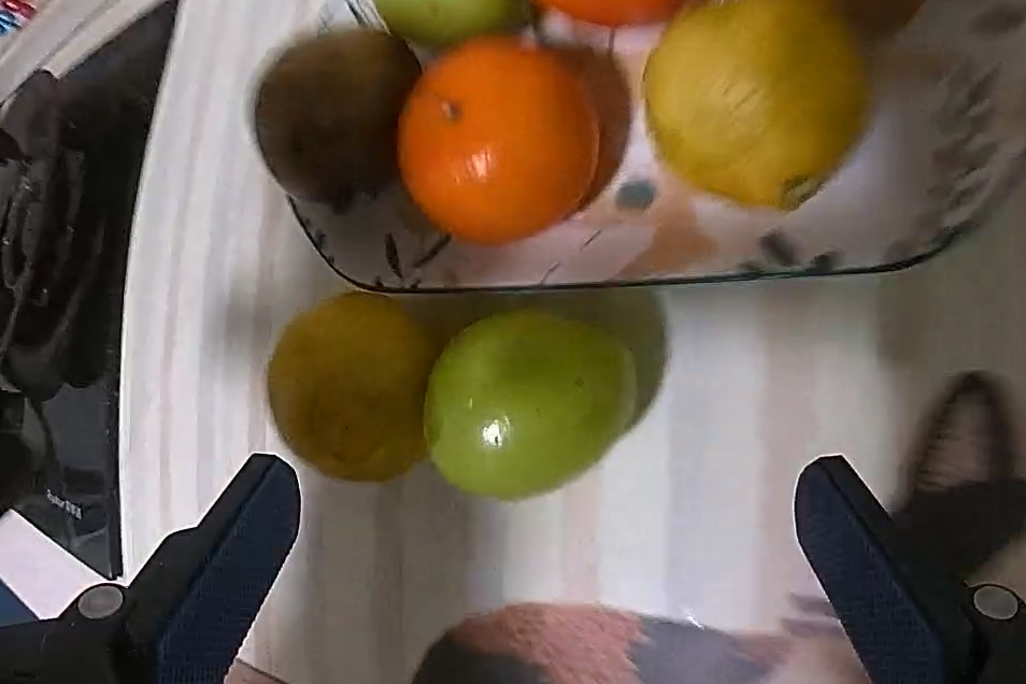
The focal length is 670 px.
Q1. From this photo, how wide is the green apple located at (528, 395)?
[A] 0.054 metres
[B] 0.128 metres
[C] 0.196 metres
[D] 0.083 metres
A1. A

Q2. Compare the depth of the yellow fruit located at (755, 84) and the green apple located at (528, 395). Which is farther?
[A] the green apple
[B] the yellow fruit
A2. A

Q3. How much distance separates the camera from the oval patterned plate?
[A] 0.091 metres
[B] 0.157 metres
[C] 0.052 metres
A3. B

